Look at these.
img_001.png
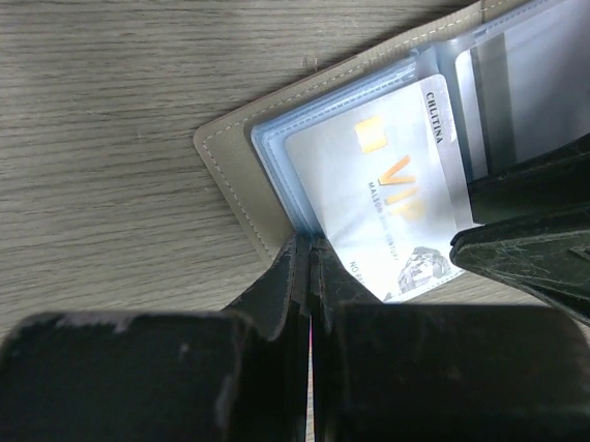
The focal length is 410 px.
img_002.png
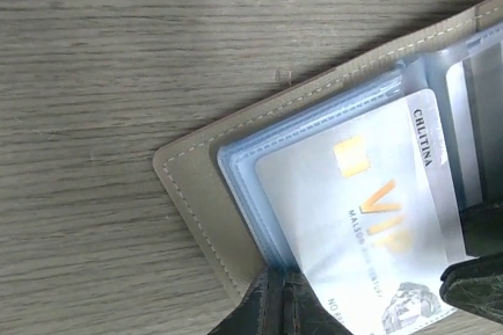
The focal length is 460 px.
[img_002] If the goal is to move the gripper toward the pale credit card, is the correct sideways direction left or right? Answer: right
